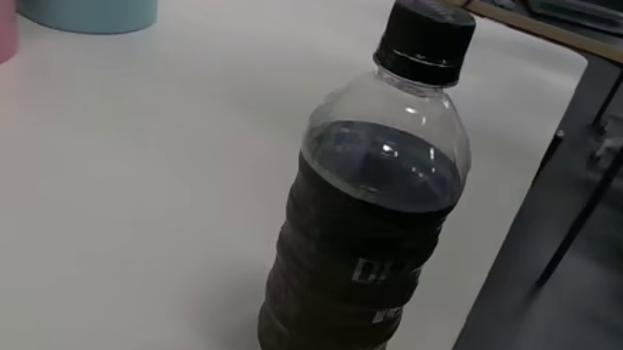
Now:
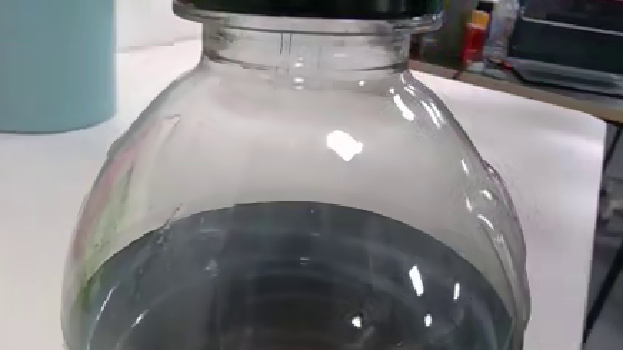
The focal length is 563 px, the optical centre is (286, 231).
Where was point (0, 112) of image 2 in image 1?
[66, 13]
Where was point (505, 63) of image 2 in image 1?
out of view
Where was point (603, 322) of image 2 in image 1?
[576, 250]
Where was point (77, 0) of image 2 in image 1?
out of view
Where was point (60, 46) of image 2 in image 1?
out of view
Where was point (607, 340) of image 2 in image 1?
[577, 267]
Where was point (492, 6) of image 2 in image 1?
out of view
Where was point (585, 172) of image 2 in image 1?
[553, 103]
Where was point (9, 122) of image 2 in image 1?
[73, 22]
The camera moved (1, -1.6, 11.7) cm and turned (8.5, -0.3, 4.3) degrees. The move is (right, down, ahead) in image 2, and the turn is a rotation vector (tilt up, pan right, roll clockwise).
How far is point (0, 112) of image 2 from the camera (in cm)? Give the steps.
Match in image 1: (66, 13)
Lens distortion: small
With the camera's turn undone = (66, 13) rotated by (-8.5, 0.3, -4.3) degrees = (67, 121)
Shift in x = 67 − 0 = 67 px
Pixels from centre = 67 − 286 = -219 px
Depth = (focal length × move right − pixels from centre × move ahead) / shift = (563 × 1 − (-219) × 11.7) / 67 = (563 − (-2562.3)) / 67 = 3125.3 / 67 = 46.6 cm
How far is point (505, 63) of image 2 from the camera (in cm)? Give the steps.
Match in image 1: out of view, so can't triangulate
Estimated depth ≈ 165.5 cm
